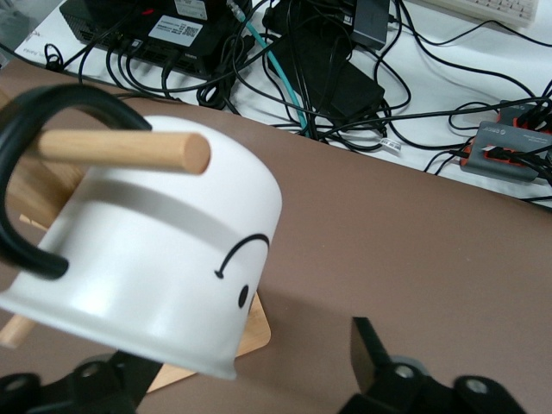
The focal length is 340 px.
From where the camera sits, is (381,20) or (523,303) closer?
(523,303)

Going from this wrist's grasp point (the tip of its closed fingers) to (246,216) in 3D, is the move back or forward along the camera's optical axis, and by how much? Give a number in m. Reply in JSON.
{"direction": "back", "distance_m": 0.033}

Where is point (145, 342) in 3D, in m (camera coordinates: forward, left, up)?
(0.101, 0.041, -0.040)

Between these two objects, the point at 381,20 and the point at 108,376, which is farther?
the point at 381,20

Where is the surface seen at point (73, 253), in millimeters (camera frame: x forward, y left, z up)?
(107, 66, -14)

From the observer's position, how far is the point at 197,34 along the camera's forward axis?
1.682ft

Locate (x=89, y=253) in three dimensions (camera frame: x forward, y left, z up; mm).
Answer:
(106, 61, -14)

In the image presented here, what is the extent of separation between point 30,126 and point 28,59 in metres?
0.622

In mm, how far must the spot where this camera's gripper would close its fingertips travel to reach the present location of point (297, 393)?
227

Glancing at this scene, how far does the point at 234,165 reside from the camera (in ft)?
0.433

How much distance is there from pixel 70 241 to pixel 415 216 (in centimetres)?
40.7

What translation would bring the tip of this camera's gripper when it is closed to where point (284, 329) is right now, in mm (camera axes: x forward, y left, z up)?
(210, -16, -70)

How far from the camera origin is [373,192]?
446 mm

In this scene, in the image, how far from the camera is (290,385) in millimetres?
351

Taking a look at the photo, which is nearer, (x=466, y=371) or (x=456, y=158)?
(x=466, y=371)

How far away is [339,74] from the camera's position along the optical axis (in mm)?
502

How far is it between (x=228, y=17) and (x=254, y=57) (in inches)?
4.39

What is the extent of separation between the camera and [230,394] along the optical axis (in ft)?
1.137

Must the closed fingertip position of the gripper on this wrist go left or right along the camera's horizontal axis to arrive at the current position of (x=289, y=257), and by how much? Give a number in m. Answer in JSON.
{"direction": "right", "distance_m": 0.023}

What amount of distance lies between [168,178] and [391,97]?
0.495 m

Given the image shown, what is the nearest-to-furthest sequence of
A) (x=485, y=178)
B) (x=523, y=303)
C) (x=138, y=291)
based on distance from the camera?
(x=138, y=291) < (x=523, y=303) < (x=485, y=178)

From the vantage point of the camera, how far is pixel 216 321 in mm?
119

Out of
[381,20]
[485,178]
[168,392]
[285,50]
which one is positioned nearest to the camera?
[168,392]

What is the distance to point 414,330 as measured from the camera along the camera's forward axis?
1.232 ft

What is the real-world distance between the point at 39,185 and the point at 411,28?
65.0 cm

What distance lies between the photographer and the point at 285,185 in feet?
1.471
